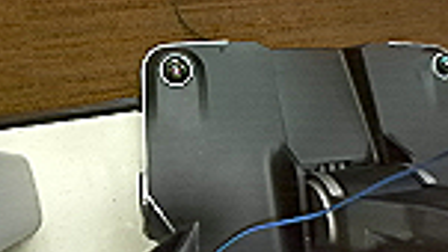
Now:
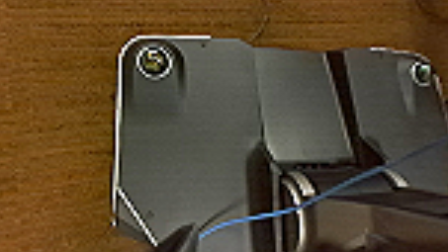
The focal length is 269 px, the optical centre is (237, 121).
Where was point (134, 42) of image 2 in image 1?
[156, 51]
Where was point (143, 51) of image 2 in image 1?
[165, 60]
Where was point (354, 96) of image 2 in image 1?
[375, 93]
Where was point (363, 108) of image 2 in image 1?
[384, 104]
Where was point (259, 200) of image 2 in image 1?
[286, 203]
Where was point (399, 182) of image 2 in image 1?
[426, 179]
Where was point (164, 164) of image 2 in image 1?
[191, 171]
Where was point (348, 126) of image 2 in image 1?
[370, 123]
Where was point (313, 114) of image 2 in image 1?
[333, 113]
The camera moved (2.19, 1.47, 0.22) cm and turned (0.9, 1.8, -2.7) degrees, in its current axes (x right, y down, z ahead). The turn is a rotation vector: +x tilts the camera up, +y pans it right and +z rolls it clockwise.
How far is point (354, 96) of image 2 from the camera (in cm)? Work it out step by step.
Match in image 1: (375, 93)
Lens distortion: small
Without the rotation = (375, 93) rotated by (-0.9, -1.8, 2.7) degrees = (365, 104)
Disparity in x = 365 - 354 = 11 px
Pixels from centre = 365 - 237 = 128 px
Depth = (focal length × move right - pixels from centre × move ahead) / disparity = (269 × 2.19 - 128 × 0.22) / 11 = (589.11 - 28.16) / 11 = 560.95 / 11 = 51.0 cm
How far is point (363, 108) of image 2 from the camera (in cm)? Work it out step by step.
Match in image 1: (384, 104)
Lens distortion: small
Without the rotation = (384, 104) rotated by (-0.9, -1.8, 2.7) degrees = (374, 115)
Disparity in x = 374 - 363 = 11 px
Pixels from centre = 374 - 237 = 137 px
Depth = (focal length × move right - pixels from centre × move ahead) / disparity = (269 × 2.19 - 137 × 0.22) / 11 = (589.11 - 30.14) / 11 = 558.97 / 11 = 50.8 cm
